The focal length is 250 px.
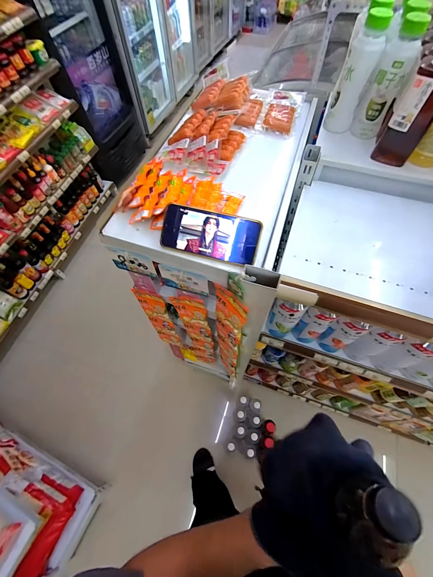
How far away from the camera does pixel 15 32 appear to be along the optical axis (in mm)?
1179

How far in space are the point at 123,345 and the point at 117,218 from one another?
208.9 centimetres

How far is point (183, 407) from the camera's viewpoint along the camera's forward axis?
140.7 centimetres

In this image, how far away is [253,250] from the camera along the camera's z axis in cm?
40.6

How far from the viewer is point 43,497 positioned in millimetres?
971

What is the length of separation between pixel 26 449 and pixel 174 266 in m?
1.31

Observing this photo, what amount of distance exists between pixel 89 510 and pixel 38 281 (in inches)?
51.33

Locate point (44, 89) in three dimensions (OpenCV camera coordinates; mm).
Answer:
(-1086, -1261, 1560)

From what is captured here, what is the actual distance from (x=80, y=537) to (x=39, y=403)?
1.05 meters

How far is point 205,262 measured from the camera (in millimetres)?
418

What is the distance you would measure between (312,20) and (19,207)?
2497mm

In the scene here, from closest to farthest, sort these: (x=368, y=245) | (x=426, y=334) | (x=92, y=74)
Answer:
1. (x=426, y=334)
2. (x=368, y=245)
3. (x=92, y=74)

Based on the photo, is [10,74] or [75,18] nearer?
[10,74]

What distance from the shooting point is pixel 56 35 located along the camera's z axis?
5.463 feet

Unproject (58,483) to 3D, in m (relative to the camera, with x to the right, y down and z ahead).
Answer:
(-0.676, 0.833, 1.053)

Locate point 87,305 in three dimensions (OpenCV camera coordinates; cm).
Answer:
(-105.8, 14.0, 202.2)

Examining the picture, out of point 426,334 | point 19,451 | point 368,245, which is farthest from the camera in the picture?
point 19,451

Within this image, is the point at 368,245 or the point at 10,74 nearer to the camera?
the point at 368,245

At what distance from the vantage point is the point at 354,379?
2.595 ft

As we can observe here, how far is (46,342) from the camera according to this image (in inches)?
70.14

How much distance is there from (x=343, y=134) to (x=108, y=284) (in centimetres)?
200.2

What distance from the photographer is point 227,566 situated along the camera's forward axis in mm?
289

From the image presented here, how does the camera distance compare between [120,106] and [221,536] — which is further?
[120,106]
